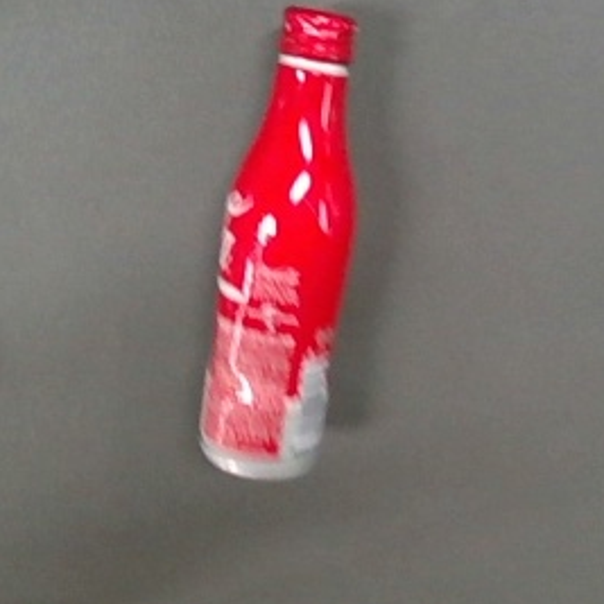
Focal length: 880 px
> width of the bottle? A rough figure will do.
5 cm
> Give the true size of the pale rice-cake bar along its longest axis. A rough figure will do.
No pale rice-cake bar in this image
